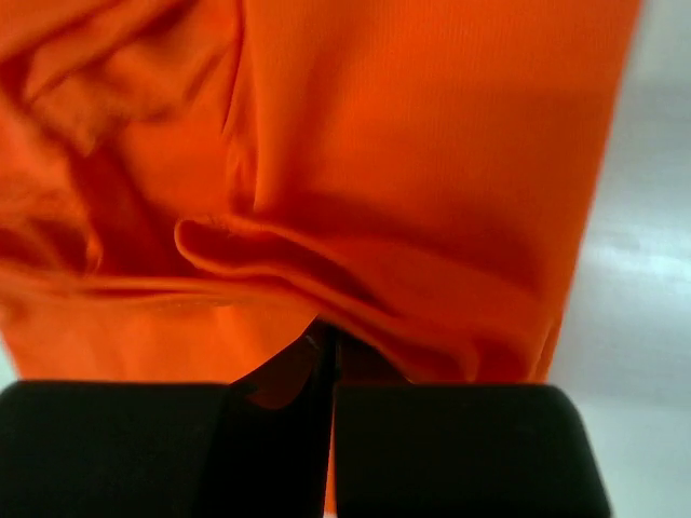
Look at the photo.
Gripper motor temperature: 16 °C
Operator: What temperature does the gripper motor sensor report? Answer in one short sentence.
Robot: The gripper motor temperature is 16 °C.
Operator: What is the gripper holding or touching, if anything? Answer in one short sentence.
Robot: The gripper's tips are at a fold of orange fabric and appear to be touching it.
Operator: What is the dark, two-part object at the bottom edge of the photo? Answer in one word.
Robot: Gripper
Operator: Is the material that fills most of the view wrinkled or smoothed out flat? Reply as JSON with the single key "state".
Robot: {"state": "wrinkled"}
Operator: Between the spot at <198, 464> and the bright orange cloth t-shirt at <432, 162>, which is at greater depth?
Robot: the bright orange cloth t-shirt at <432, 162>
